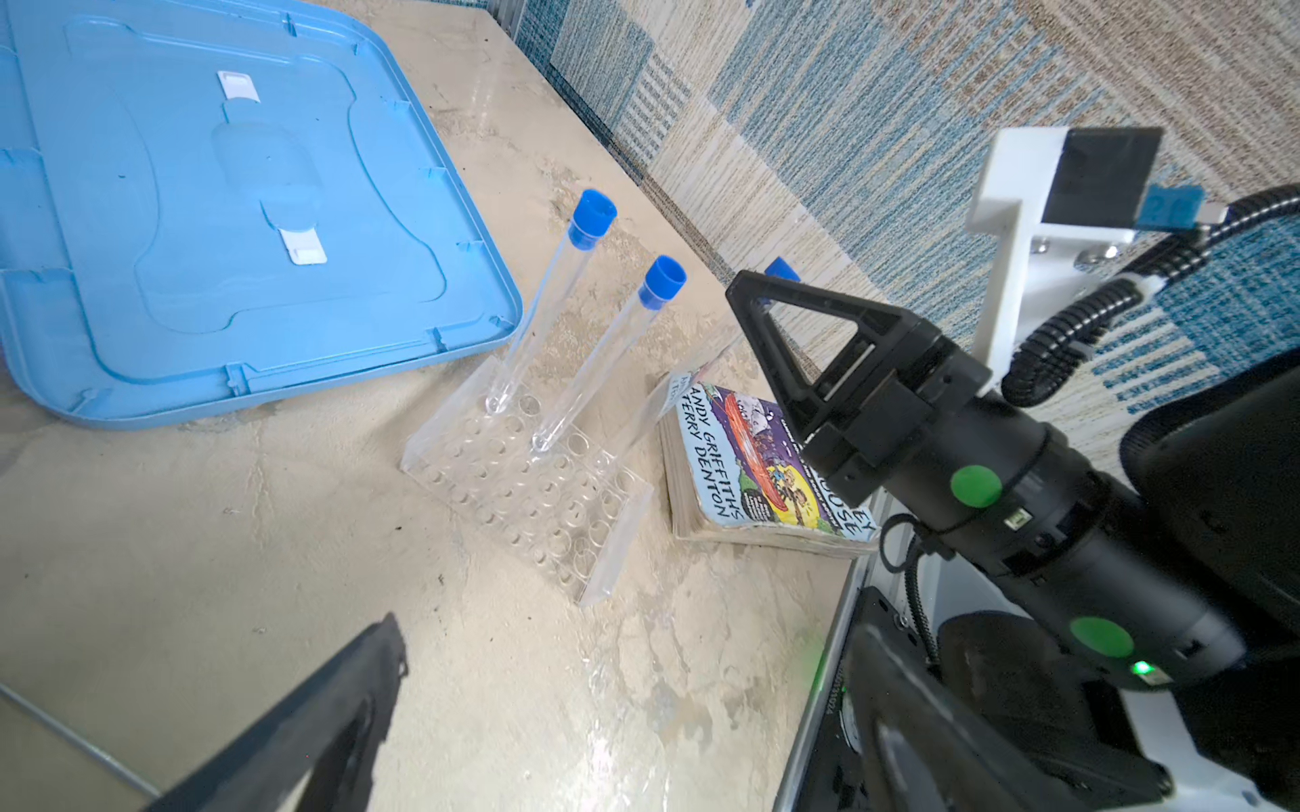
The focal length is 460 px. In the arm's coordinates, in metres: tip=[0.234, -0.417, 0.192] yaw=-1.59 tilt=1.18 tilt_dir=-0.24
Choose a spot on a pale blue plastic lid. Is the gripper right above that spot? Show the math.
Pale blue plastic lid: pixel (246, 243)
Spot straight below the gripper: (447, 721)
Gap right in the picture ≈ -0.167 m
Gap up in the picture ≈ 0.218 m
Picture right, in the arm's axes = (cos(yaw), sin(yaw)) = (cos(-1.59), sin(-1.59)) = (-0.019, -1.000)
Picture up, in the arm's axes = (-sin(yaw), cos(yaw)) = (1.000, -0.019)
Move = gap right × picture right + gap up × picture up = -0.167 × (-0.019, -1.000) + 0.218 × (1.000, -0.019) = (0.221, 0.163) m
Goal = tip + move = (0.234, -0.417) + (0.221, 0.163) = (0.455, -0.254) m
Length of the move = √(0.221² + 0.163²) = 0.275 m
Lined up (within 0.02 m)? 0.275 ≥ 0.02, so no
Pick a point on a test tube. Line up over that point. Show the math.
Test tube: pixel (593, 215)
Spot straight below the gripper: (447, 721)
Gap right in the picture ≈ -0.006 m (measured in the arm's xy plane; from this camera angle, the point appears right of the landing spot)
Gap up in the picture ≈ 0.155 m
Picture right, in the arm's axes = (cos(yaw), sin(yaw)) = (cos(-1.59), sin(-1.59)) = (-0.019, -1.000)
Picture up, in the arm's axes = (-sin(yaw), cos(yaw)) = (1.000, -0.019)
Move = gap right × picture right + gap up × picture up = -0.006 × (-0.019, -1.000) + 0.155 × (1.000, -0.019) = (0.155, 0.003) m
Goal = tip + move = (0.234, -0.417) + (0.155, 0.003) = (0.389, -0.414) m
Length of the move = √(0.155² + 0.003²) = 0.155 m
Lined up before the move (within 0.02 m)? 0.155 ≥ 0.02, so no
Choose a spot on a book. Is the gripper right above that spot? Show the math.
Book: pixel (747, 494)
Spot straight below the gripper: (447, 721)
Gap right in the picture ≈ 0.185 m
Gap up in the picture ≈ 0.135 m
Picture right, in the arm's axes = (cos(yaw), sin(yaw)) = (cos(-1.59), sin(-1.59)) = (-0.019, -1.000)
Picture up, in the arm's axes = (-sin(yaw), cos(yaw)) = (1.000, -0.019)
Move = gap right × picture right + gap up × picture up = 0.185 × (-0.019, -1.000) + 0.135 × (1.000, -0.019) = (0.131, -0.188) m
Goal = tip + move = (0.234, -0.417) + (0.131, -0.188) = (0.365, -0.605) m
Length of the move = √(0.131² + (-0.188)²) = 0.229 m
Lined up (within 0.02 m)? 0.229 ≥ 0.02, so no
